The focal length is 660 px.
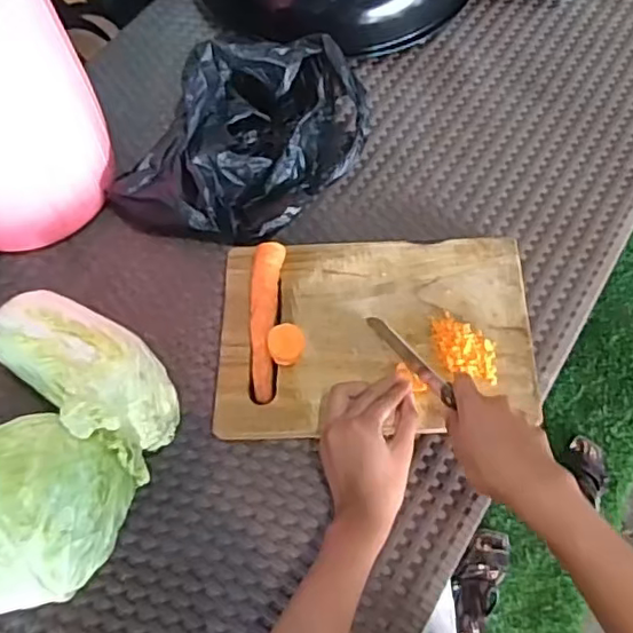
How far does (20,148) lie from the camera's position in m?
0.613

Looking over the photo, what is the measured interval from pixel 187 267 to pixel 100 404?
8.05 inches

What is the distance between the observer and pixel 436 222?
710mm

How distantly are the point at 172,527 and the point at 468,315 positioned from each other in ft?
1.096

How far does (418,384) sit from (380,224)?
203 mm

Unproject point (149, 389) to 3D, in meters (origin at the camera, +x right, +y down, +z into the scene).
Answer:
(-0.139, 0.062, 0.584)

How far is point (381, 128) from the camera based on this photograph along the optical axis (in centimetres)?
78.2

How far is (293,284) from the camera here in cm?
67.2

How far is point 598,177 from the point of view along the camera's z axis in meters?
0.719

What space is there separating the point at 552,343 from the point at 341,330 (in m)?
0.210

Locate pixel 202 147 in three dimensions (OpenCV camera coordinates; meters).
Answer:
(-0.114, -0.176, 0.696)

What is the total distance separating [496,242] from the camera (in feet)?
2.206

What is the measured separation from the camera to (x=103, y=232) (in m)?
0.753

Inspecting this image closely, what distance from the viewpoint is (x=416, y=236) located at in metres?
0.705

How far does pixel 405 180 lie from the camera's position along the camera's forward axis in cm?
74.2

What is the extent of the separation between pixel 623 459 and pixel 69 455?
123.7cm

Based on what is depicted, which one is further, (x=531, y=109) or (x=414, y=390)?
(x=531, y=109)

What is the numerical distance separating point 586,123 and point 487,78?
0.137m

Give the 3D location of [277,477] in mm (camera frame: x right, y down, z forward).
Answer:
(-31, 143, 597)
